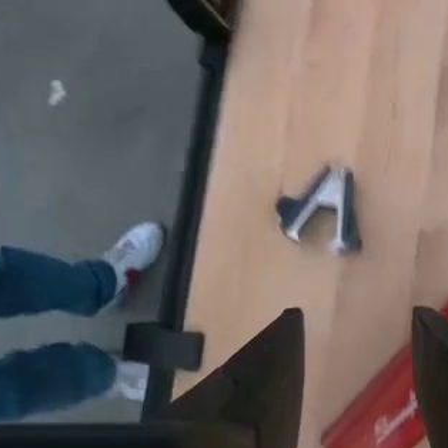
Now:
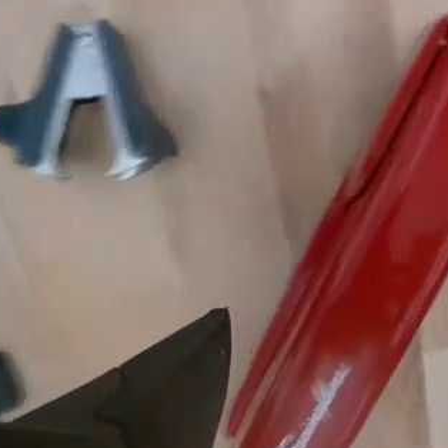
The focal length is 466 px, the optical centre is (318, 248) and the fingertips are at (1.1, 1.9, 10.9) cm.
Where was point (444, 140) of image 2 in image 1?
out of view
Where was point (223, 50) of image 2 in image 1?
[407, 204]
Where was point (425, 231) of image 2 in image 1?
out of view
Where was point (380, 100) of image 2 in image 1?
out of view
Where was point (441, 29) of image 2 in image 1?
out of view
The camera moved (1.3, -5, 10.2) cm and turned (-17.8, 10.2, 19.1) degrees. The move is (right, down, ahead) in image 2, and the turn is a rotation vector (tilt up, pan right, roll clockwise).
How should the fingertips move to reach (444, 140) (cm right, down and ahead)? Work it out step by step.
Same point in image 1: out of view, so can't triangulate
Depth ≈ 12.3 cm
Right of the camera = (x - centre x) · depth / focal length = (444 - 318) · 12.3 / 466 = 3.3 cm
Down from the camera = (y - centre y) · depth / focal length = (140 - 248) · 12.3 / 466 = -2.9 cm
Offset = (right, down, depth) - fingertips = (3.3, -2.9, 12.3) - (1.1, 1.9, 10.9) = (2.2, -4.8, 1.4) cm
Between the fingers? no
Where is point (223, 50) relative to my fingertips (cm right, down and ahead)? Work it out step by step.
Same point in image 1: (407, 204)
Lens distortion: small
With the camera's turn undone = (407, 204) rotated by (17.8, -10.2, -19.1) degrees = (282, 37)
Parallax in x = 282 - 223 = 59 px
Pixels from centre = 282 - 318 = -36 px
Depth = (focal length · move right - pixels from centre · move ahead) / parallax = (466 · 1.3 - (-36) · 10.2) / 59 = (605.8 - (-367.2)) / 59 = 973 / 59 = 16.5 cm
Right of the camera = (x - centre x) · depth / focal length = (223 - 318) · 16.5 / 466 = -3.4 cm
Down from the camera = (y - centre y) · depth / focal length = (50 - 248) · 16.5 / 466 = -7.0 cm
Offset = (right, down, depth) - fingertips = (-3.4, -7.0, 16.5) - (1.1, 1.9, 10.9) = (-4.5, -8.9, 5.6) cm
Between the fingers? no
